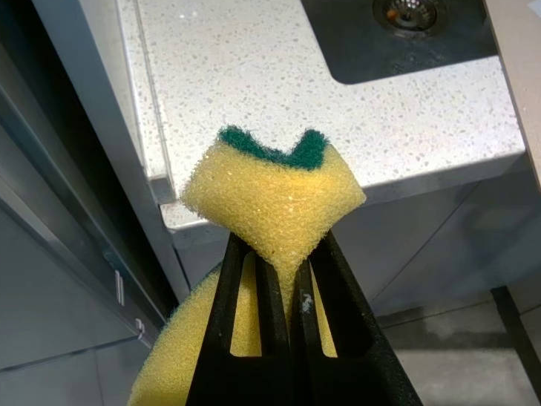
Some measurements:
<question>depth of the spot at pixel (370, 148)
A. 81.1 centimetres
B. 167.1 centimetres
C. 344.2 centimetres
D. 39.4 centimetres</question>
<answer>D</answer>
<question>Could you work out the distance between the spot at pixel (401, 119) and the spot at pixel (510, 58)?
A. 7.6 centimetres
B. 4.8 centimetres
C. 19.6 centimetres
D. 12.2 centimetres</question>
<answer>D</answer>
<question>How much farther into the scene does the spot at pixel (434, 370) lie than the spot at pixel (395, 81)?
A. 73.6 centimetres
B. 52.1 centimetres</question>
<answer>A</answer>
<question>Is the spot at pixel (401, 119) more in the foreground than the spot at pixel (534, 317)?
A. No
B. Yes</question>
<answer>B</answer>
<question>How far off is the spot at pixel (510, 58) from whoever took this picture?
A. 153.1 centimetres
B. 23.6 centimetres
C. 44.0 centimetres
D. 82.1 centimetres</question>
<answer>C</answer>
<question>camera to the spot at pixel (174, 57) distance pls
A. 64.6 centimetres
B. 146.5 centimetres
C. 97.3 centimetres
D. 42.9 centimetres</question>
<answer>D</answer>
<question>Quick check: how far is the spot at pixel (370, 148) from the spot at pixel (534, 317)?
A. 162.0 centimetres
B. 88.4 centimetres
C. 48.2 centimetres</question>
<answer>B</answer>
